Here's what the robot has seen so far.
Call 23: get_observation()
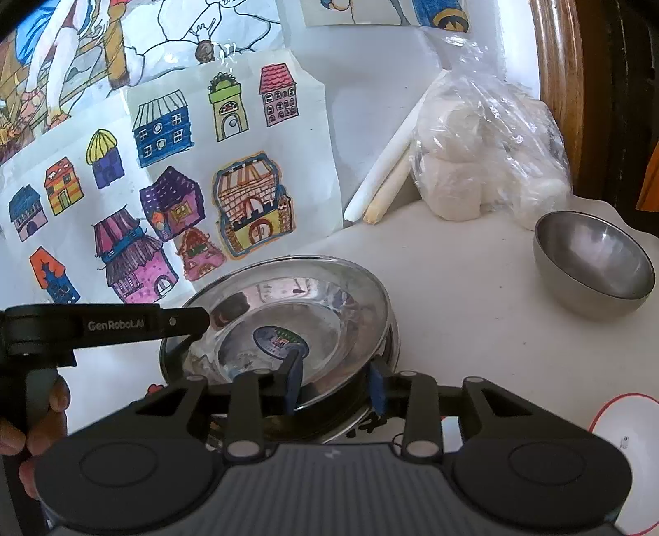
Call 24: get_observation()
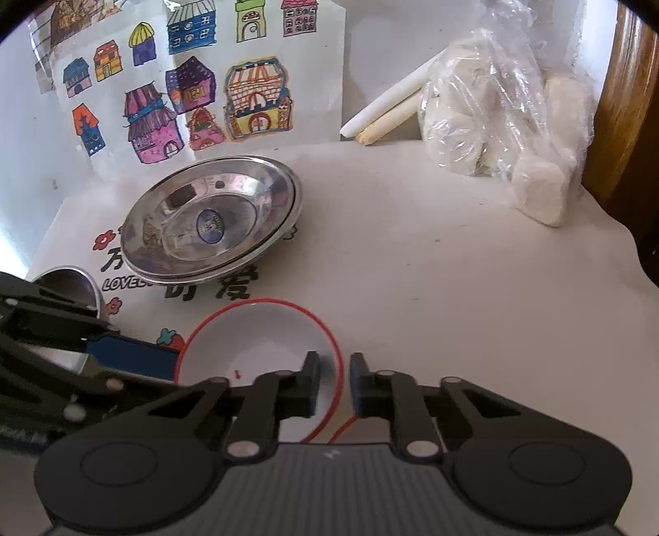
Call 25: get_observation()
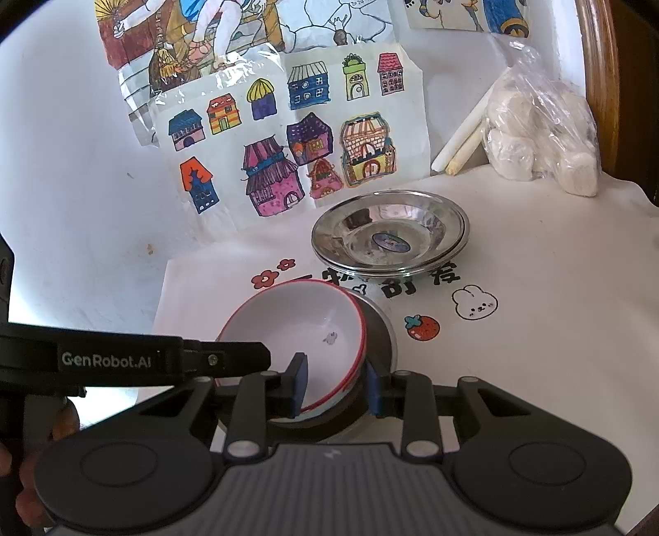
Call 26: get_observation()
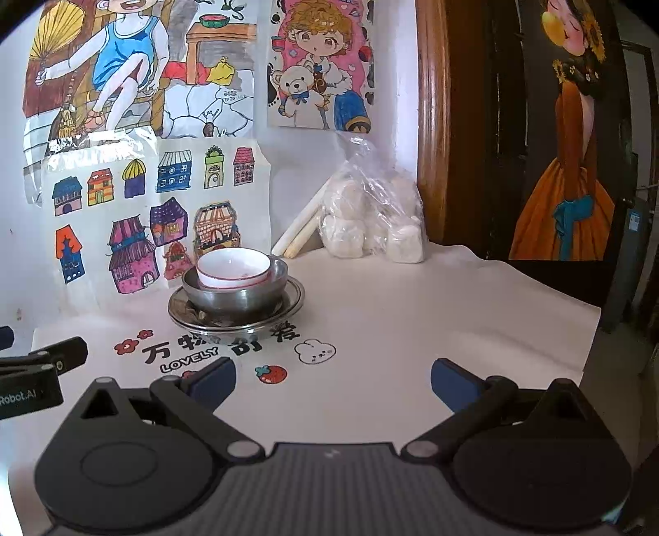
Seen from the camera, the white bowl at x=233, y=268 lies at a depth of 35.2 cm.
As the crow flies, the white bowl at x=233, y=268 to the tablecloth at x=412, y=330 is 22.4 cm.
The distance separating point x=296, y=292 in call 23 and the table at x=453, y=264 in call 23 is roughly 16.3 cm.
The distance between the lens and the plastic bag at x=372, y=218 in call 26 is 52.9 cm.
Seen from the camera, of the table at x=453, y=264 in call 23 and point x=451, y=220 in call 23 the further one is point x=451, y=220 in call 23.
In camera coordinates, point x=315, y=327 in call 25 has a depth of 16.9 cm.
